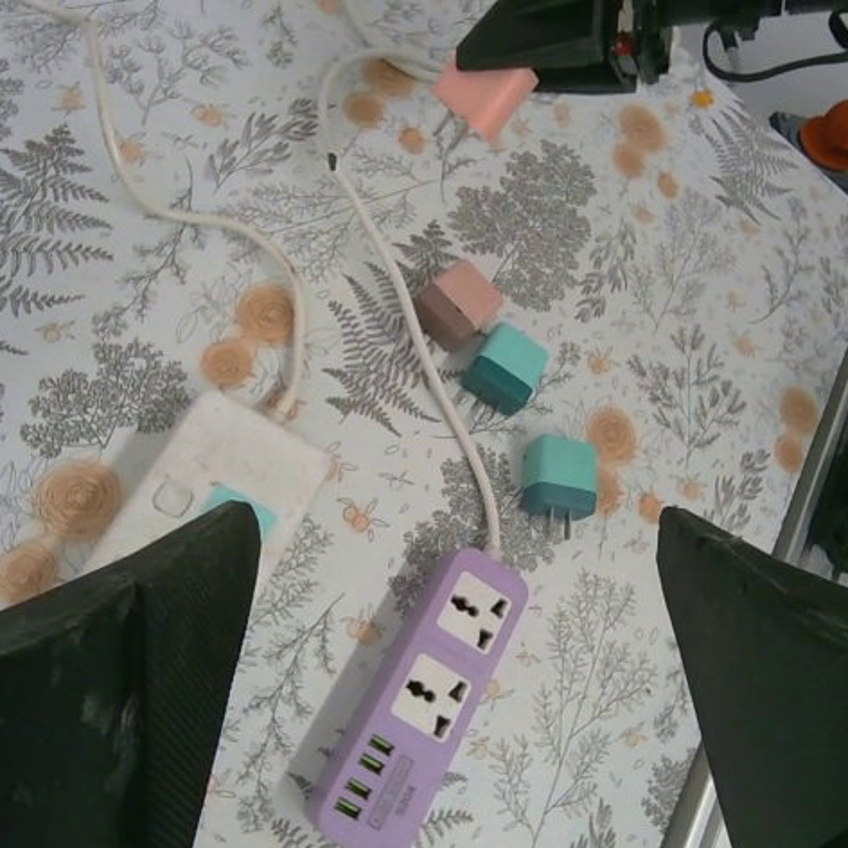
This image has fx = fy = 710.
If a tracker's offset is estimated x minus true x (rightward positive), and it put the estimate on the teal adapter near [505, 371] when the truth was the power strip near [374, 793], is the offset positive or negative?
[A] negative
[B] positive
[B]
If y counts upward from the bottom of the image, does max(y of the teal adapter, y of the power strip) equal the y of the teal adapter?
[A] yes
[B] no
[A]
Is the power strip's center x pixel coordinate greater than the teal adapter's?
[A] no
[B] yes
[A]
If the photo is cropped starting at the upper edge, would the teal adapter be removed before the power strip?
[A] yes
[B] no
[A]
